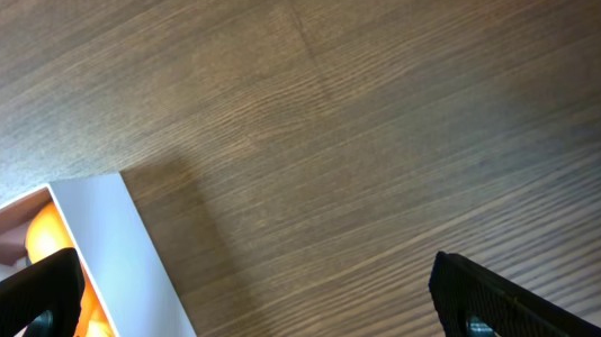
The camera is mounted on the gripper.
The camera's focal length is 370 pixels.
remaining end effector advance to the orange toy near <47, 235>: 13cm.
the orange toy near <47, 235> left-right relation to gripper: Left.
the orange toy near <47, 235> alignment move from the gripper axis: Left: 15cm, down: 10cm.
